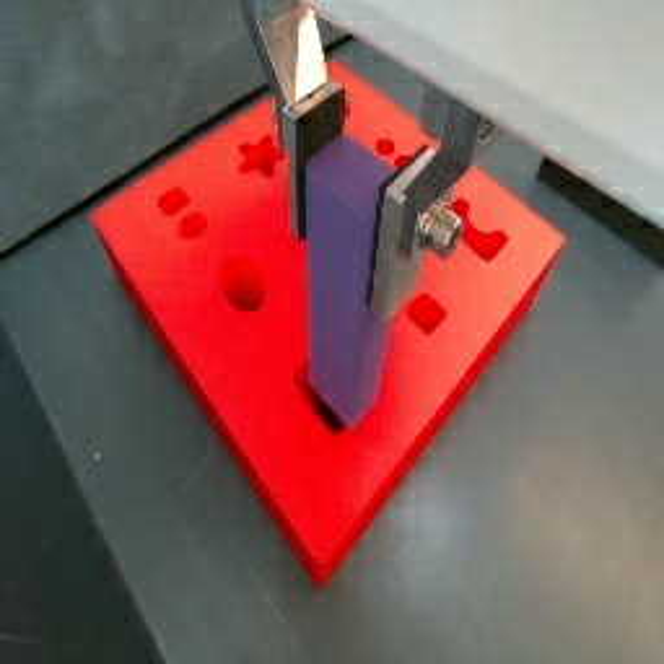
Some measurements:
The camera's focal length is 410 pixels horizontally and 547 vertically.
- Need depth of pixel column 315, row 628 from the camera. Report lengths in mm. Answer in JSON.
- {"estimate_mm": 211}
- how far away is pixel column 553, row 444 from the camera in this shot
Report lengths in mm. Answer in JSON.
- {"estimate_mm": 259}
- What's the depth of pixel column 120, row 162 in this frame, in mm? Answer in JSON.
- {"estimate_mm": 351}
